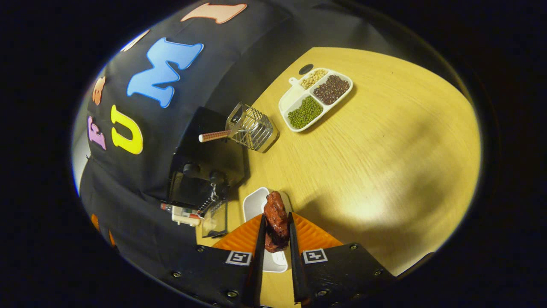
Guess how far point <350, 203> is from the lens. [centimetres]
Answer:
The camera is 13.2 centimetres from point <350, 203>.
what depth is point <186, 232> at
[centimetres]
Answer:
Point <186, 232> sits about 80.2 centimetres away.
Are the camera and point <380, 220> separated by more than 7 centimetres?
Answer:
Yes.
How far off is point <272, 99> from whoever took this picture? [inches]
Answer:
About 15.4 inches from the camera.
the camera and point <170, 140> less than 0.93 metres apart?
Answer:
Yes.
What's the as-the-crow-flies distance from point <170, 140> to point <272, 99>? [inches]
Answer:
I'd say 21.8 inches.
